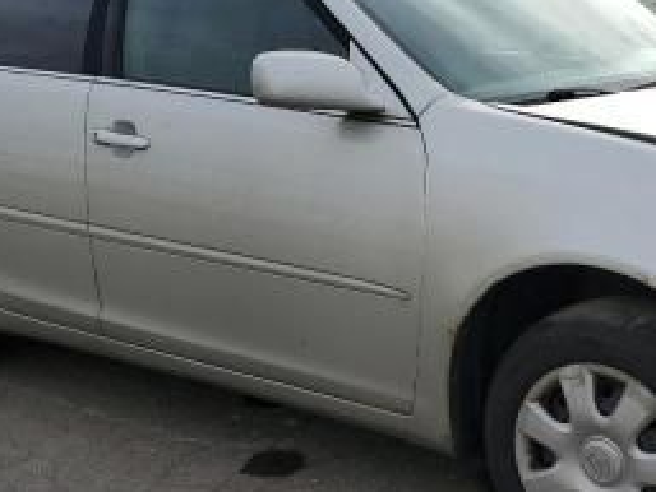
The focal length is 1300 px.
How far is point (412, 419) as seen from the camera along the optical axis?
330cm

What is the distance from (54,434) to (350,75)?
1740 mm

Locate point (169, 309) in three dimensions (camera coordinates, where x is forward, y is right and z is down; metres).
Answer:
(3.82, -0.45, 0.19)

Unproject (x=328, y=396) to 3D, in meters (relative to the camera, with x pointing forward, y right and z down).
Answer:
(3.47, 0.00, 0.40)

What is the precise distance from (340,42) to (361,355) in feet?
2.69

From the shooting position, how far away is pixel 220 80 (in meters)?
3.66

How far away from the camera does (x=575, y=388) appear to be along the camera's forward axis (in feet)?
9.48

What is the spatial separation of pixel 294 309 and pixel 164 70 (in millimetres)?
859

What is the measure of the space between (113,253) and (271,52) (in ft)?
2.85

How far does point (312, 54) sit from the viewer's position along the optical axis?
3.25 meters

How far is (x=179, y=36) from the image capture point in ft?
12.5

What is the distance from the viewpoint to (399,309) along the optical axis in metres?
3.21

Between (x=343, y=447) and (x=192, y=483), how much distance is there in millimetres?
477

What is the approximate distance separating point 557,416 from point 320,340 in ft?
2.37

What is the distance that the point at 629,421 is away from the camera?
280 centimetres

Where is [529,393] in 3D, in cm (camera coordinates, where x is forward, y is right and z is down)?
(297, 47, 34)

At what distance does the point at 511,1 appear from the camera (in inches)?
145

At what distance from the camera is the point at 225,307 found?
143 inches
